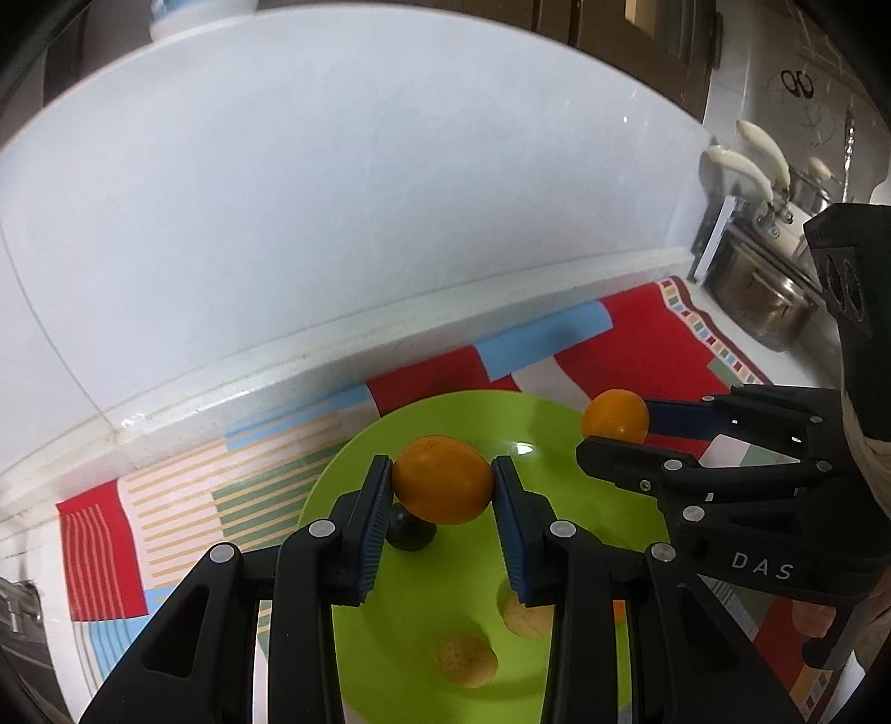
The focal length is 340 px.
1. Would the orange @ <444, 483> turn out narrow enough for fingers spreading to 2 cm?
Nope
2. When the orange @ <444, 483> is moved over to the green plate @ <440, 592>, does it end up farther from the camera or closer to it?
Farther
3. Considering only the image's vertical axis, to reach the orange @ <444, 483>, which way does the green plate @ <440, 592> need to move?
Up
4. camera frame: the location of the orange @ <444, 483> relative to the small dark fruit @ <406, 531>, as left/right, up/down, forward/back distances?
Right: 1.8 cm / up: 4.3 cm / back: 5.6 cm
